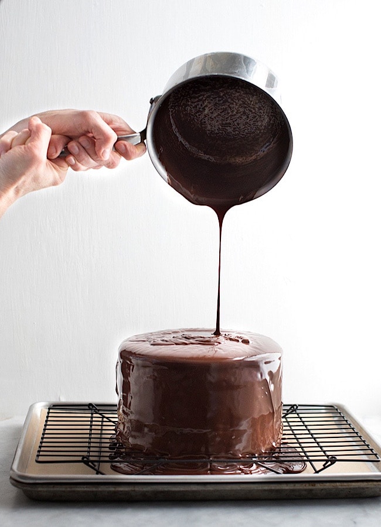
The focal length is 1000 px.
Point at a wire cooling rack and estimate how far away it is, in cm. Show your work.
Location: (298, 438)
Endpoints: (42, 435), (377, 454)
Apparent size = √((377 − 42)² + (454 − 435)²) = 336 px
Actual size ≈ 37.1 cm
Depth = focal length × actual size ÷ apparent size = 1000 × 37.1 ÷ 336 = 110.4 cm
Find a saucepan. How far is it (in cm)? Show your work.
Location: (219, 129)
Endpoints: (217, 204), (221, 53)
Apparent size = √((221 − 217)² + (204 − 53)²) = 151 px
Actual size ≈ 15.9 cm
Depth = focal length × actual size ÷ apparent size = 1000 × 15.9 ÷ 151 = 105.3 cm
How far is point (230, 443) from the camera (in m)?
1.015
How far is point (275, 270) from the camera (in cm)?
140.3
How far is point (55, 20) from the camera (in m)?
1.347
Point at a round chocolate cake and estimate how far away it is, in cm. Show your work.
Location: (198, 401)
Endpoints: (118, 415), (281, 386)
Apparent size = √((281 − 118)² + (415 − 386)²) = 166 px
Actual size ≈ 17.0 cm
Depth = focal length × actual size ÷ apparent size = 1000 × 17.0 ÷ 166 = 102.4 cm
